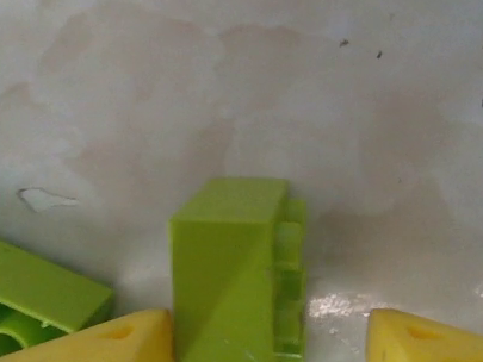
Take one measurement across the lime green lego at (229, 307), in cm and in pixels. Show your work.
Real size ≈ 2.6 cm
Endpoints: (174, 307), (303, 307)
Apparent size = 303 - 174 = 129 px
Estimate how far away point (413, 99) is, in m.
0.106
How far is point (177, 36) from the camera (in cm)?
11.1
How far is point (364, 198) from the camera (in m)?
0.112
